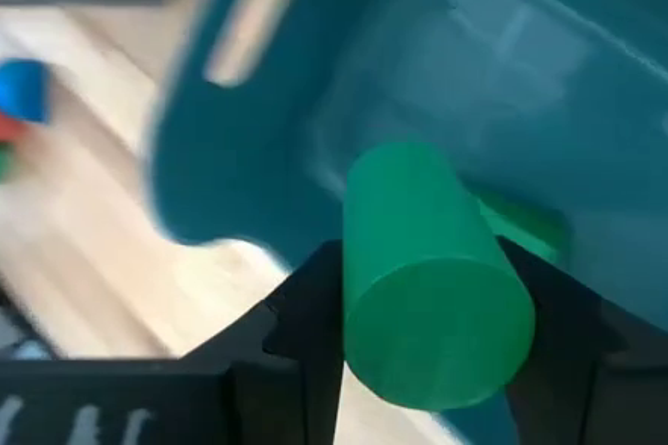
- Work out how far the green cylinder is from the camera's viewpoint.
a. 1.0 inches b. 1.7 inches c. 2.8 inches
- c. 2.8 inches
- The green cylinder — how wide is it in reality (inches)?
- 1.1 inches.
